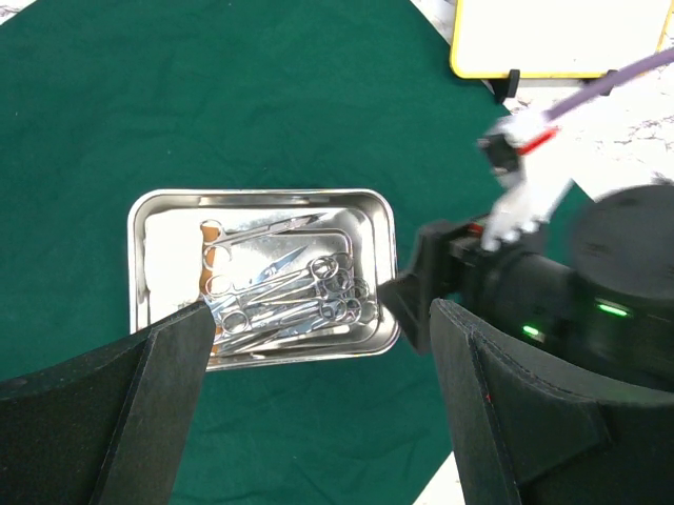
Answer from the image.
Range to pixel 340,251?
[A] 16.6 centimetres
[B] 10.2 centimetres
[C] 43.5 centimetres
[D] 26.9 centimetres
[C]
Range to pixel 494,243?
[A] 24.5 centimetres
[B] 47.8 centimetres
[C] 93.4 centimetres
[A]
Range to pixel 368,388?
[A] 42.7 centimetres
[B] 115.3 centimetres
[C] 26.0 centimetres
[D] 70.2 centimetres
[A]
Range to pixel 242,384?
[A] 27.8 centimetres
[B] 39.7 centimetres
[B]
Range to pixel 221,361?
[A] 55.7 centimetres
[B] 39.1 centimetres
[B]
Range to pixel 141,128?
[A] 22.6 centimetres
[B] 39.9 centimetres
[B]
